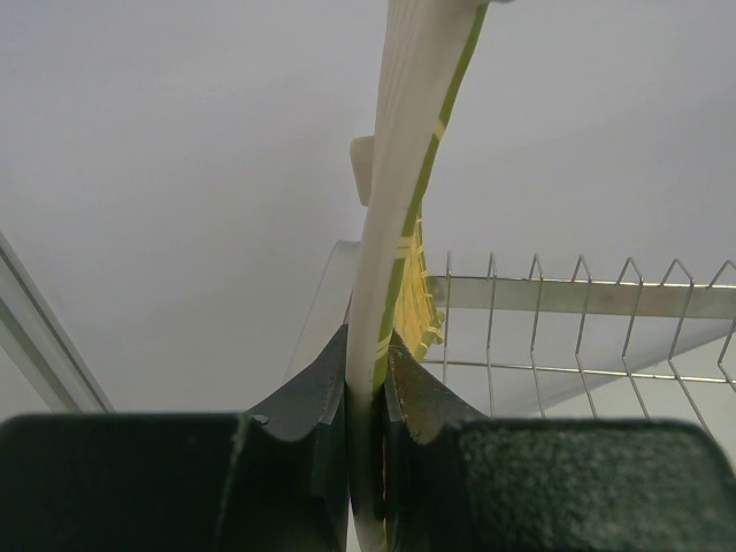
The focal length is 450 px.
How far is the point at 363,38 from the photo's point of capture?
329mm

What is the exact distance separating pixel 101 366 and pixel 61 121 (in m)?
0.209

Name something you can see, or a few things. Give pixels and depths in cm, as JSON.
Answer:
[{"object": "plate", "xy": [405, 173], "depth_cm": 8.1}]

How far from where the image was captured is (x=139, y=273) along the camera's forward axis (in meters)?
0.365

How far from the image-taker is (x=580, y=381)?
0.672m

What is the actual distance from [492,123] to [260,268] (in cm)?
24.3

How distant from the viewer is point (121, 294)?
369 millimetres

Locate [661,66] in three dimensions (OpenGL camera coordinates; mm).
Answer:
(280, 208, -427)

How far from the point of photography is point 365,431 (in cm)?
9.7

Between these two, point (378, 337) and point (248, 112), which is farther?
point (248, 112)

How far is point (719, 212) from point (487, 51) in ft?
1.384

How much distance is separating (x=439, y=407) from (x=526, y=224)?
1.415 feet

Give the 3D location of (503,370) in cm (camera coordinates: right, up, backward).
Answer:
(17.8, -11.7, -60.1)

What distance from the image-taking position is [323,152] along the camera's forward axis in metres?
0.364

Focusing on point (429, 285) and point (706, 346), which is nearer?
point (429, 285)

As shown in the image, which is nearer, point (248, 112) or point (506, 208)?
point (248, 112)

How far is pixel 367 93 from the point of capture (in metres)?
0.350

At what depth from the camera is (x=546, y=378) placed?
25.69 inches
